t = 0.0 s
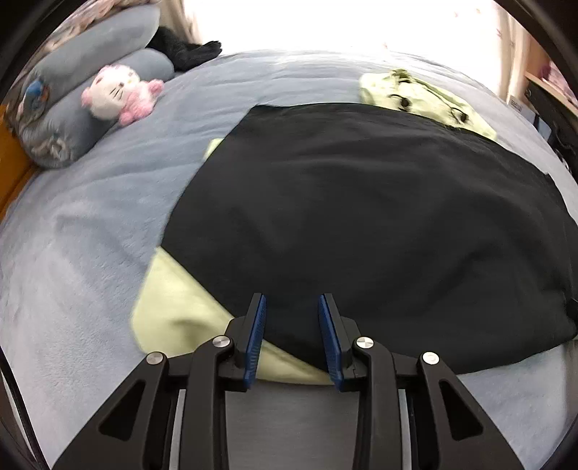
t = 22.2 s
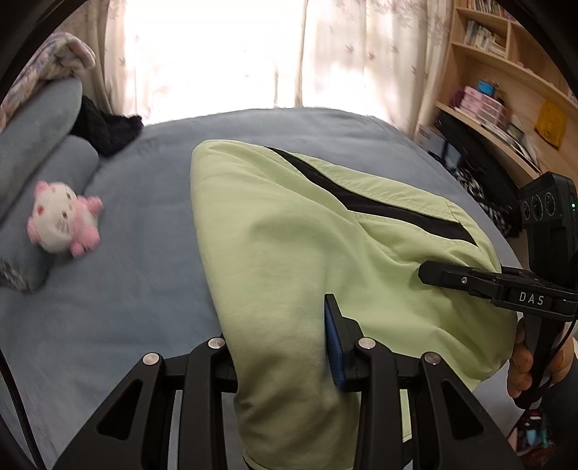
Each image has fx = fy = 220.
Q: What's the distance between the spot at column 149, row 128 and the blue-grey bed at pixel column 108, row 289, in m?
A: Approximately 0.871 meters.
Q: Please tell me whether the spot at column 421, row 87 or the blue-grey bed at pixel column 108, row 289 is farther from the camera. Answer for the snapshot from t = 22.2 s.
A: The spot at column 421, row 87.
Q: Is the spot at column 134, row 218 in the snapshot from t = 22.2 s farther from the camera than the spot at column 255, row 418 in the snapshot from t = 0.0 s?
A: Yes.
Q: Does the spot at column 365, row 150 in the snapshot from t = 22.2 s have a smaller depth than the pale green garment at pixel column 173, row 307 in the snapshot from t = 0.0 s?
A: No.
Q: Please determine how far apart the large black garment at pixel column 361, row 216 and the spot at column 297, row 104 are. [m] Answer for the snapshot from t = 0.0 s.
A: Approximately 0.256 meters.
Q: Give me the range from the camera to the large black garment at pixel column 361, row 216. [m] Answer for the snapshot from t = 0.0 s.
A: Approximately 0.138 meters.
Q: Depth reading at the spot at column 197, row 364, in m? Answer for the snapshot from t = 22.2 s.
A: Approximately 0.062 meters.
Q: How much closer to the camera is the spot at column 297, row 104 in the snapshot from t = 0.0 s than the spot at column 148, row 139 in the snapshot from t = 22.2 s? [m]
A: 0.431 meters.
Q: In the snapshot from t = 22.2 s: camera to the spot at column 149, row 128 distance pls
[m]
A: Approximately 0.816 meters.
